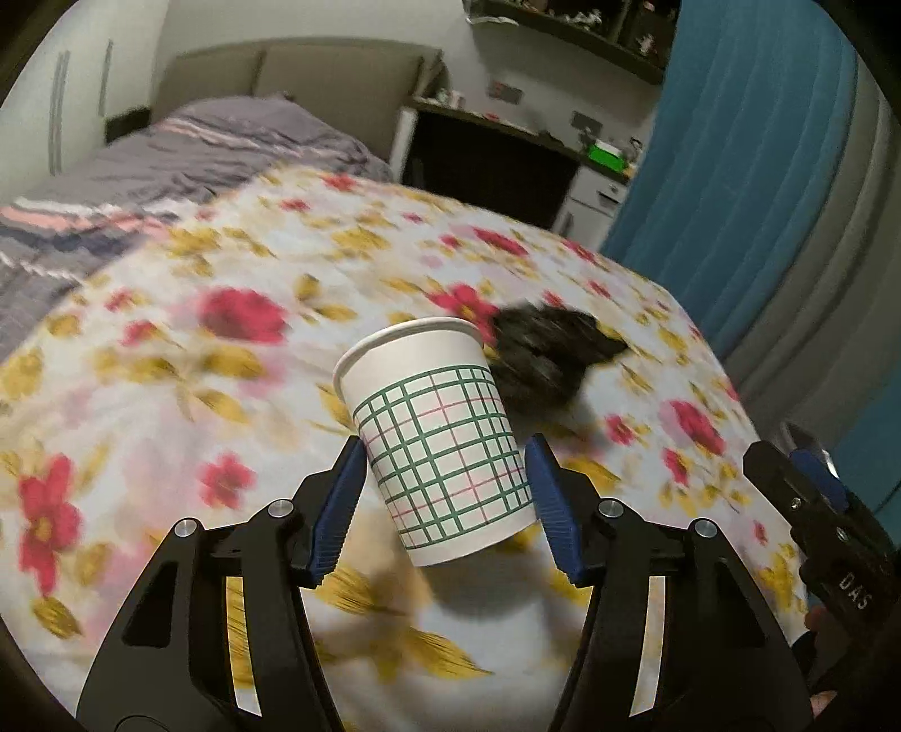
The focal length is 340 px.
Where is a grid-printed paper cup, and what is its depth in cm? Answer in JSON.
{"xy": [417, 389], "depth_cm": 10.6}
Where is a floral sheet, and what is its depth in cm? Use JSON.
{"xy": [173, 392], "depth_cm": 15.7}
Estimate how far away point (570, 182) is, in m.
1.181
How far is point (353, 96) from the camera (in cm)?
117.4
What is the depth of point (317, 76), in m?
1.118
